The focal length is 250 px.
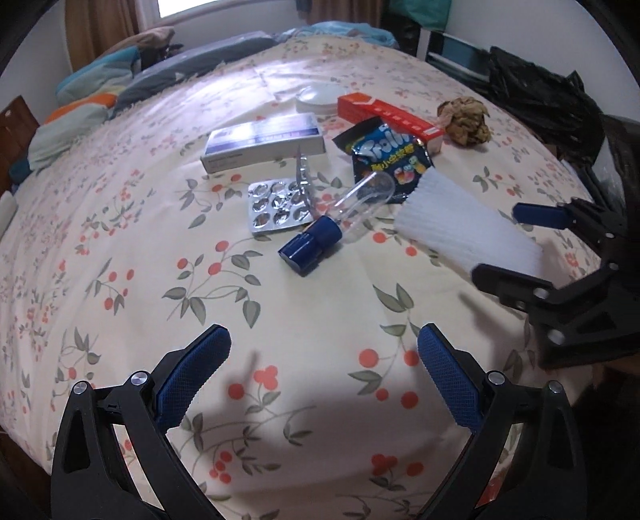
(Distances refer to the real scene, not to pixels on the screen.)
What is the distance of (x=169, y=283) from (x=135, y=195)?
159 millimetres

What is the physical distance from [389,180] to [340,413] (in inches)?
7.19

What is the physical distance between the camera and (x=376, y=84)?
374 millimetres

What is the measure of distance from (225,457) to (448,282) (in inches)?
7.26

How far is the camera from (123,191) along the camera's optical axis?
0.242 metres

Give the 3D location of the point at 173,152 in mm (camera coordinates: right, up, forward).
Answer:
(-202, 152, 278)

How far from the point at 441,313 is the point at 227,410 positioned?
0.147 metres

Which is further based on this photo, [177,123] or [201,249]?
[177,123]

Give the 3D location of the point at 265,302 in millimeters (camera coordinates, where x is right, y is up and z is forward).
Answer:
(-34, -27, 156)

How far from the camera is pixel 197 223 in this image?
7.81 inches

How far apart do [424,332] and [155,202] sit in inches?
10.76

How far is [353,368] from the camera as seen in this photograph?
0.130 metres

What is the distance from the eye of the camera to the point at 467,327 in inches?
5.42

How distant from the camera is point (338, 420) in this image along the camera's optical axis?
0.114 meters

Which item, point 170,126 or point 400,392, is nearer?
point 400,392

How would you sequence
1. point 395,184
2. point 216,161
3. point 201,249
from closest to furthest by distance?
1. point 201,249
2. point 395,184
3. point 216,161

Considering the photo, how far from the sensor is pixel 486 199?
0.667ft

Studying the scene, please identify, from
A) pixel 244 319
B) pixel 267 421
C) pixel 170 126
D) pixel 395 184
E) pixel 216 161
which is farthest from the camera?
pixel 170 126

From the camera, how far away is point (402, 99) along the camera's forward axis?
1.111 ft

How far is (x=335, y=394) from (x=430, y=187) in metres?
0.163

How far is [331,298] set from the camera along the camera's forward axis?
0.156 metres

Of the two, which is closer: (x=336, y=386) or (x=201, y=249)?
(x=336, y=386)

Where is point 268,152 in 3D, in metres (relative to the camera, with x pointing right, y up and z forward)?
(-0.051, 0.113, 0.235)
